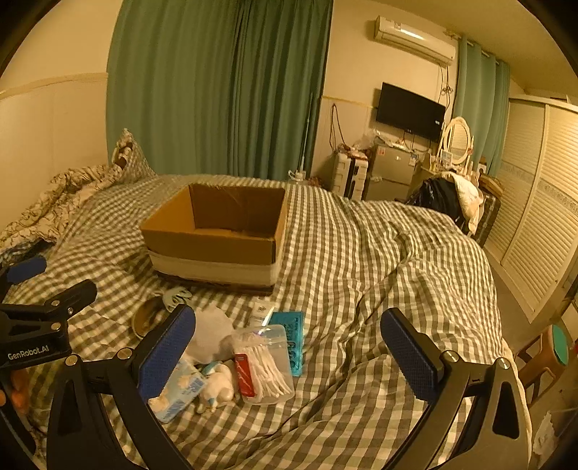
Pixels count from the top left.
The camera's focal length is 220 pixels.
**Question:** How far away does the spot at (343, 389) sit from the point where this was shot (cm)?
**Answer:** Approximately 18.8 centimeters

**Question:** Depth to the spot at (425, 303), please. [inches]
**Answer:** Approximately 10.6 inches

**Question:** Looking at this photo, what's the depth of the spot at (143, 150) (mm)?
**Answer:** Approximately 976 millimeters

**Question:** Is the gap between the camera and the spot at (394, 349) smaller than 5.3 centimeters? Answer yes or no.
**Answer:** No

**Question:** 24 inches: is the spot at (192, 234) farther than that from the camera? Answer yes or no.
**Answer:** No

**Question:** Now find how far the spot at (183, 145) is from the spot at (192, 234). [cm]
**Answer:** Approximately 142.2 centimeters

